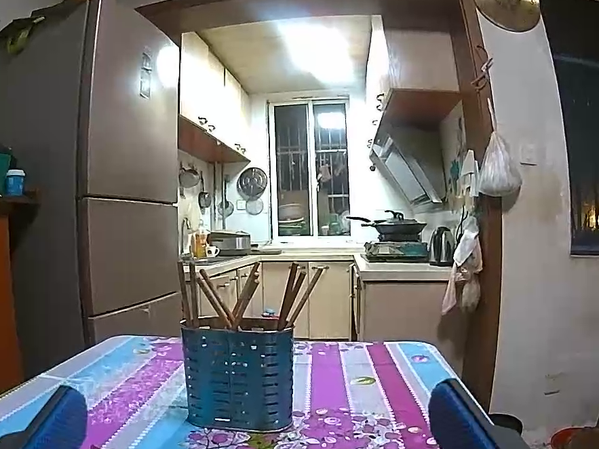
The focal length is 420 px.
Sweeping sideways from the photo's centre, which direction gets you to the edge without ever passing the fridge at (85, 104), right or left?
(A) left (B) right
(B)
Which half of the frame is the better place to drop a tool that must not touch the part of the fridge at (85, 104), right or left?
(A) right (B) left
(A)
